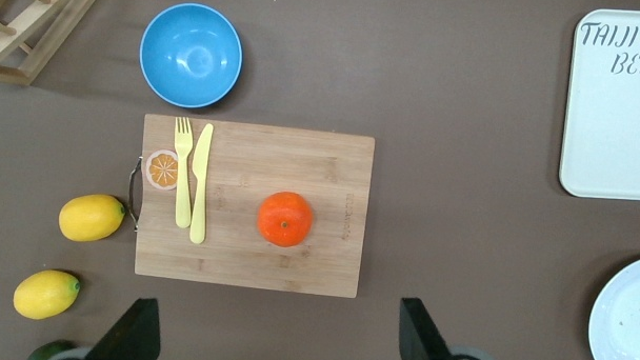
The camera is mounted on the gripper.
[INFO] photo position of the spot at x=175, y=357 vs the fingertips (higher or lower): Lower.
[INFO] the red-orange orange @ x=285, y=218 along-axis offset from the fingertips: 355 mm.
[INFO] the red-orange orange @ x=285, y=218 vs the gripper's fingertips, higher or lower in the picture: Higher.
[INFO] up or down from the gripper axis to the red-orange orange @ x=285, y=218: Down.
